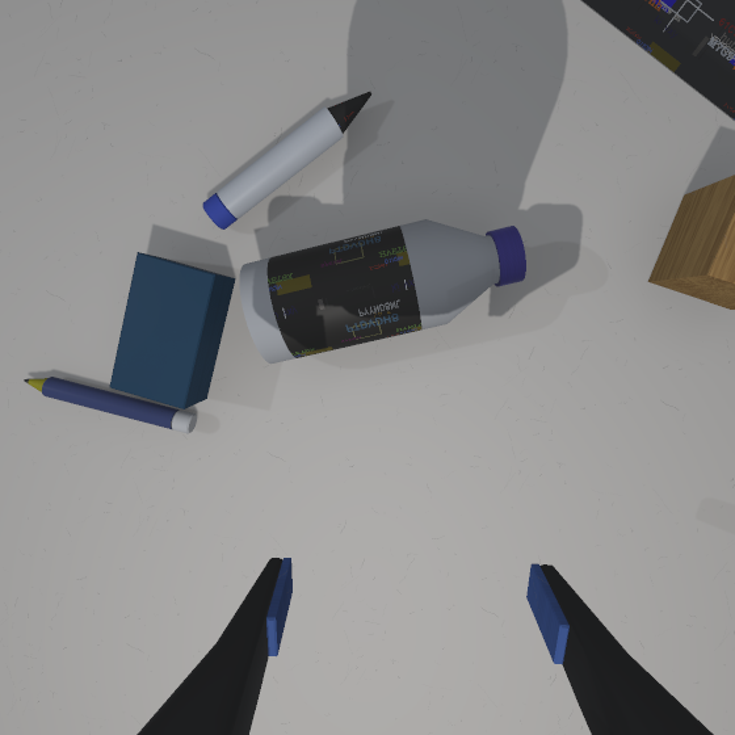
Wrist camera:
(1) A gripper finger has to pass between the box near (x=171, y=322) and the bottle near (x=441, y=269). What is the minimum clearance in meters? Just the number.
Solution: 0.018
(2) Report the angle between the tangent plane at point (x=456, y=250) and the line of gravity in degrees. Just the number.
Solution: 56
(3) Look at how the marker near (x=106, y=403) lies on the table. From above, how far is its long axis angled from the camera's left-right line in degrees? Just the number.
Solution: 14
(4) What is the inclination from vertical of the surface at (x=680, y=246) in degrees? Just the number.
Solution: 0
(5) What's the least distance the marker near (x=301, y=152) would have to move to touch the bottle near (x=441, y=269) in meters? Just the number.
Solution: 0.033
